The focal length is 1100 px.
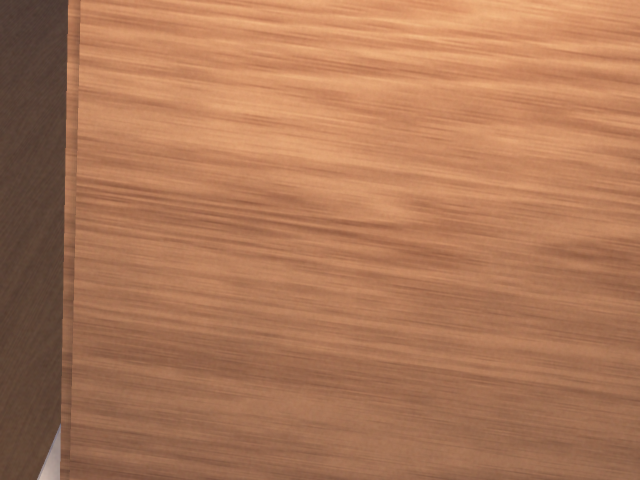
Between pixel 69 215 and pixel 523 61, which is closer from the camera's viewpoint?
pixel 523 61

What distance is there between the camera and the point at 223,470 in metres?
0.739

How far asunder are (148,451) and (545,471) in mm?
264

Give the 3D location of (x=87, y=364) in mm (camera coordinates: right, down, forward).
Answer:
(-149, 80, 703)

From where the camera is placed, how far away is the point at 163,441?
0.730 meters

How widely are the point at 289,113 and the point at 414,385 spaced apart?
0.653 ft

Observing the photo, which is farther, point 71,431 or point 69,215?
point 71,431

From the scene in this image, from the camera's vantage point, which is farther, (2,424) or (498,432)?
(2,424)

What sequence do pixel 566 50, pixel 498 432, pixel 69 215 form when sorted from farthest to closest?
pixel 498 432 > pixel 69 215 > pixel 566 50

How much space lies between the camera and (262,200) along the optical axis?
636mm

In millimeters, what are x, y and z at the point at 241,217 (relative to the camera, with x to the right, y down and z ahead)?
(-46, -13, 642)

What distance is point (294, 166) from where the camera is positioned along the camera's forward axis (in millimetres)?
624

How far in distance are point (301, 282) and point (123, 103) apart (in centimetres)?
15.0

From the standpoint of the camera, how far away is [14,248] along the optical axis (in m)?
2.318

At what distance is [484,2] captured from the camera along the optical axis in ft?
1.871

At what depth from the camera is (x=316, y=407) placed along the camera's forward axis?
2.322ft

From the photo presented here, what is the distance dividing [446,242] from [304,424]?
0.163m

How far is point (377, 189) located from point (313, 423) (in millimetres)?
176

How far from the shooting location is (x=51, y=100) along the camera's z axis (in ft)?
9.799

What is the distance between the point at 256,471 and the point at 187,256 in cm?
17.0

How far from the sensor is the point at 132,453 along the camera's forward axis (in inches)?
29.01

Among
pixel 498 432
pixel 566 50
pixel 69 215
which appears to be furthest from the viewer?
pixel 498 432

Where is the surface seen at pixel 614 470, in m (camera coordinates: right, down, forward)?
(0.193, 0.151, 0.717)
